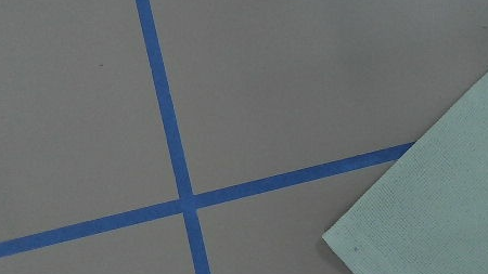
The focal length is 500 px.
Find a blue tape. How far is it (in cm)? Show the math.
Pixel: (214, 197)
Edges: (195, 202), (406, 150)
Apparent size = sqrt((406 - 195)**2 + (202 - 150)**2) = 217 px
True size ~ 16.2 cm
Distance from the camera = focal length * true size / apparent size = 500 * 16.2 / 217 = 37.3 cm
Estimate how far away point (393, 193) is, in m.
0.37
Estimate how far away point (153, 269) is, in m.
0.35
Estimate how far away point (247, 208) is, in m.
0.36
